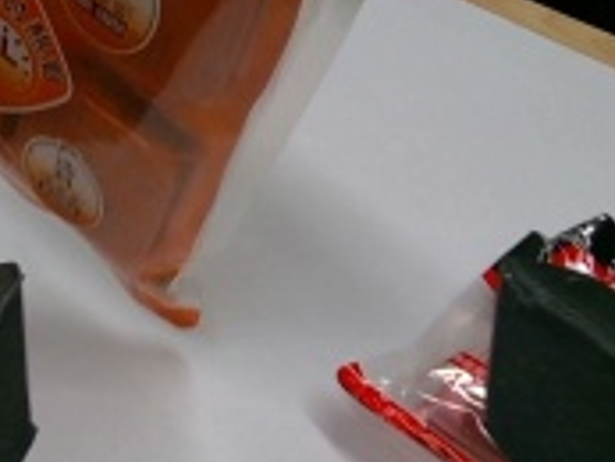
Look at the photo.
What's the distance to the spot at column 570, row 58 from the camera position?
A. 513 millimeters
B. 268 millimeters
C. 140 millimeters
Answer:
A. 513 millimeters
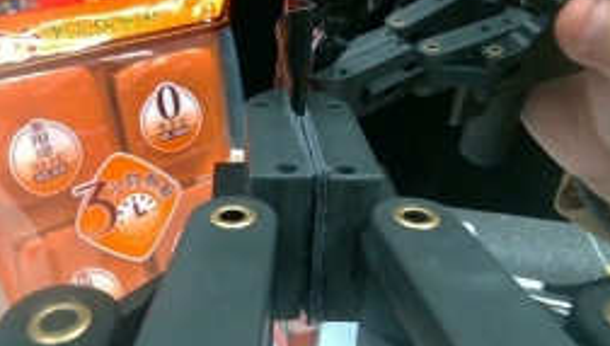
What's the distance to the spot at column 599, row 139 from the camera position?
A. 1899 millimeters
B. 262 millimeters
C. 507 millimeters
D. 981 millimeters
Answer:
B. 262 millimeters
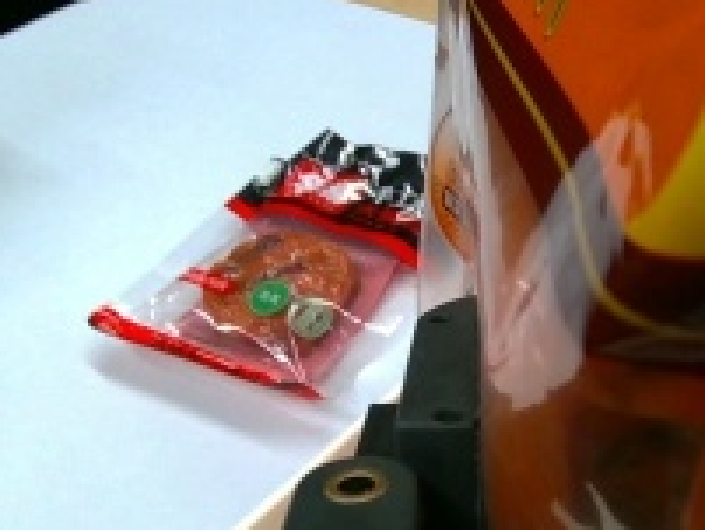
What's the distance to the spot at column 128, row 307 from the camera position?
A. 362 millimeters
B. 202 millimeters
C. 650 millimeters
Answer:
A. 362 millimeters
